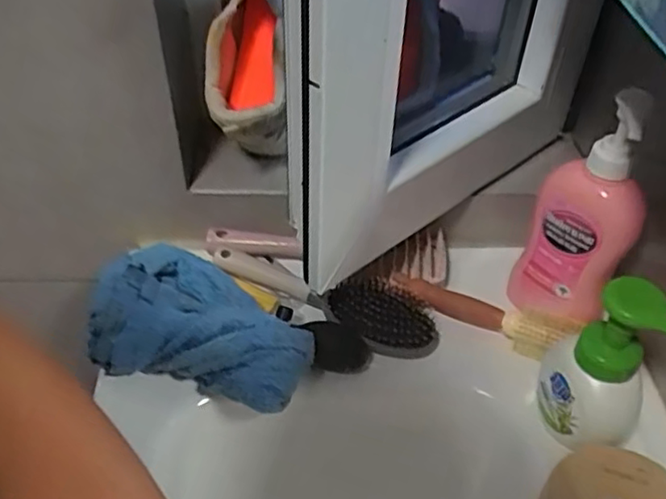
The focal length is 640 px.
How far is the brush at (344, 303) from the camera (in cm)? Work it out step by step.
Edge pixels: (219, 247), (424, 357)
Real span across the line of sight ≈ 22.7 cm
Span in pixels = √((424 - 219)² + (357 - 247)²) = 233 px
Distance = focal length × real span / span in pixels = 640 × 22.7 / 233 = 62.4 cm
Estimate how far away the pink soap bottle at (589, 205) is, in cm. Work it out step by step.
Edge pixels: (632, 87), (553, 318)
Real span across the line of sight ≈ 21.2 cm
Span in pixels = √((632 - 553)² + (318 - 87)²) = 244 px
Distance = focal length × real span / span in pixels = 640 × 21.2 / 244 = 55.6 cm
